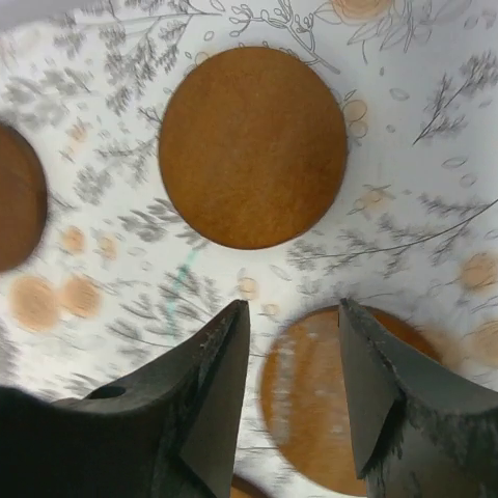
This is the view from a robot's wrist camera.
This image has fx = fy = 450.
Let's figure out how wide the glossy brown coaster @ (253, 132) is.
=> 10.8 centimeters.
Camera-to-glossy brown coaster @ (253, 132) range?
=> 24.3 centimeters.
